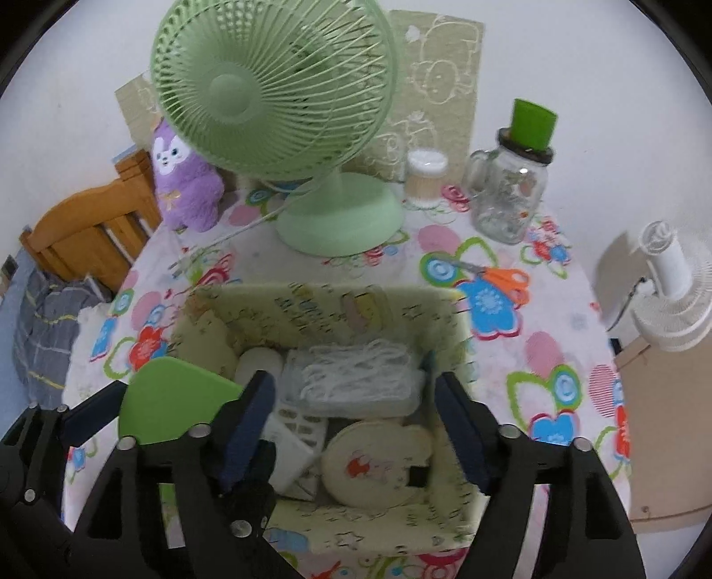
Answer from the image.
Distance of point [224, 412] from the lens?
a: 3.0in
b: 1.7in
a
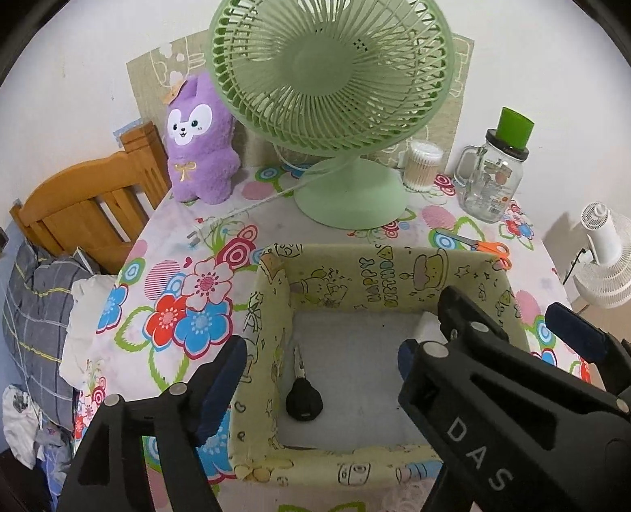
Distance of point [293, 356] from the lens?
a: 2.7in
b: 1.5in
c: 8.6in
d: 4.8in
c
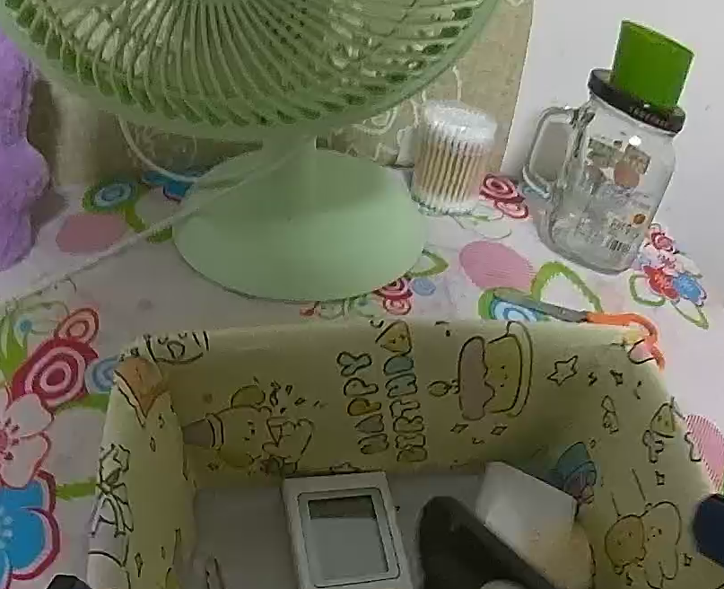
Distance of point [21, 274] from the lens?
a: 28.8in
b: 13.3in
b
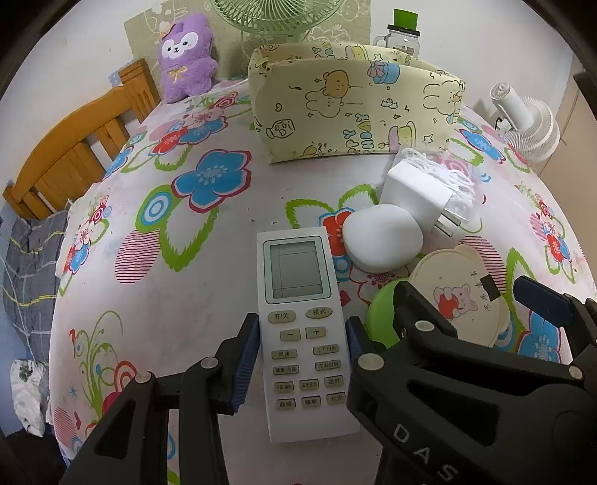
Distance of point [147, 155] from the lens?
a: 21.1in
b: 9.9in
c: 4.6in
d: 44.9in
b
